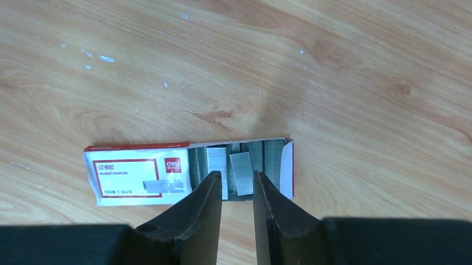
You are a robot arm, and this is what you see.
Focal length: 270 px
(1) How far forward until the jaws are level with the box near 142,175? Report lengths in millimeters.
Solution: 11 mm
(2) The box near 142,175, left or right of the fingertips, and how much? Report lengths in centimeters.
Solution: left: 5.4 cm
